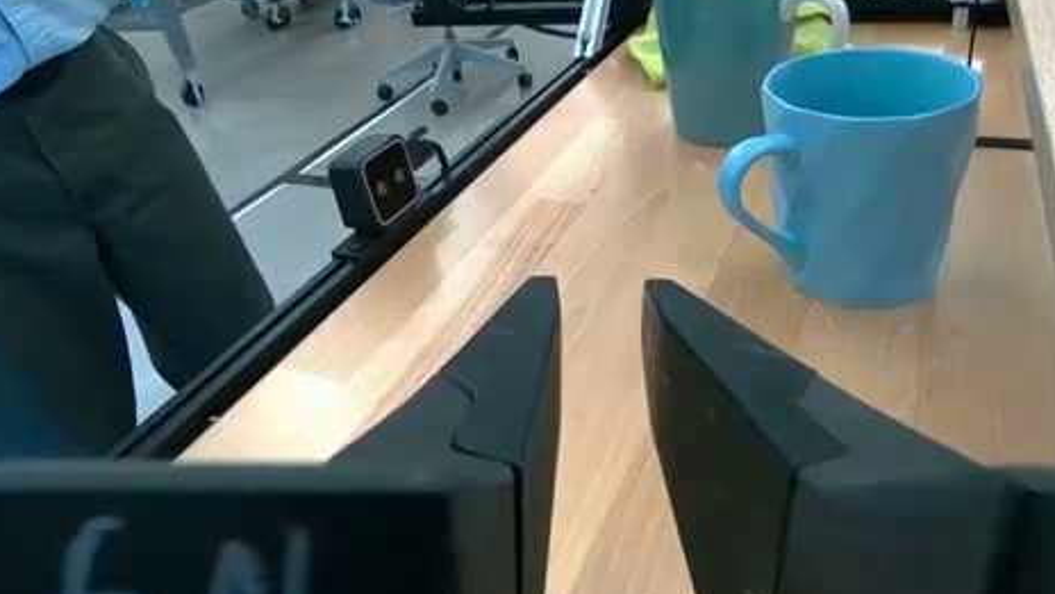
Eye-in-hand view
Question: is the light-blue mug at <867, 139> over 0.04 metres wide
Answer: Yep.

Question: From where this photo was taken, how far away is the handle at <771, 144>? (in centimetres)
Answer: It's about 31.5 centimetres away.

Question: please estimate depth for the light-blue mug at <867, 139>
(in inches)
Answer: Depth: 11.4 inches.

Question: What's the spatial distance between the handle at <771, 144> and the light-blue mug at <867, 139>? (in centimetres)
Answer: approx 3.9 centimetres

